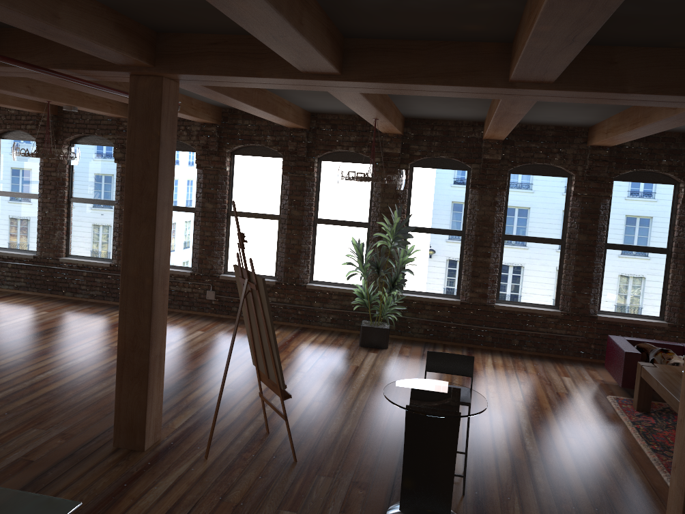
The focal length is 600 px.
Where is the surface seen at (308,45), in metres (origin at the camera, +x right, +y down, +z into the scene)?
(-0.19, -1.22, 3.43)

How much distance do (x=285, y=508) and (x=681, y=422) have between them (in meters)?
2.94

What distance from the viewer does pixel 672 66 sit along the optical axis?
3.92 meters

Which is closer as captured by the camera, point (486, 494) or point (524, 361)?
point (486, 494)

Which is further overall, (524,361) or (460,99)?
(524,361)

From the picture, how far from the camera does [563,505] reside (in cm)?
475

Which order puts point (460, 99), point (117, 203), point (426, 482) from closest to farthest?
1. point (426, 482)
2. point (460, 99)
3. point (117, 203)

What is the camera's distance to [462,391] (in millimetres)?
4402

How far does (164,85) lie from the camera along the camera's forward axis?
475 centimetres

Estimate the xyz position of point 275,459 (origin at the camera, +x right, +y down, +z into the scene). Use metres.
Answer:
(-0.56, 1.69, 5.15)

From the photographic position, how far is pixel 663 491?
5.10 meters

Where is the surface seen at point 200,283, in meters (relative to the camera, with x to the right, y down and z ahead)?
(-2.34, 0.43, 9.99)

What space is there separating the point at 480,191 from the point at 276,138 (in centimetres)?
326

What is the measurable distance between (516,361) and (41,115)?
8.54 meters

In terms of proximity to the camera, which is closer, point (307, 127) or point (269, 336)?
point (269, 336)

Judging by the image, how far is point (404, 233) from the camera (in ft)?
31.0

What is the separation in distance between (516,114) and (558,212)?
3.69m

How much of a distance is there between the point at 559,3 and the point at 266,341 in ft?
11.5

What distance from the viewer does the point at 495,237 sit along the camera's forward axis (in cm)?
907

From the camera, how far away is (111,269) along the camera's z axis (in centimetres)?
1030

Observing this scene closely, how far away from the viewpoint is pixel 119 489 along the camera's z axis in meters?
4.50

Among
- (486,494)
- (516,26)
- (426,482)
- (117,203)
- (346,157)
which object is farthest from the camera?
(117,203)

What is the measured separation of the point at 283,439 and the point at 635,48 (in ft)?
13.9
